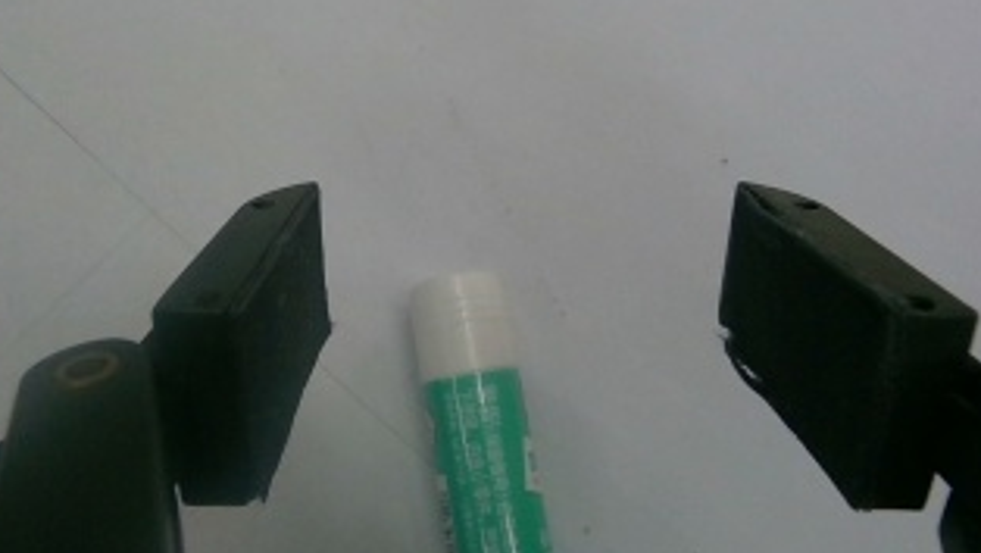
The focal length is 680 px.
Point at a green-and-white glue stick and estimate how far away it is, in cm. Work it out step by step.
Position in the image: (476, 442)
Opposite edges: (433, 432), (526, 416)
Size in pixels = sqrt((526 - 433)**2 + (432 - 416)**2) = 94 px
Real size ~ 2.3 cm
Distance = focal length * real size / size in pixels = 680 * 2.3 / 94 = 16.6 cm
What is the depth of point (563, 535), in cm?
18.2
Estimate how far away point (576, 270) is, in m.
0.207
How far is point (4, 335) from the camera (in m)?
0.194
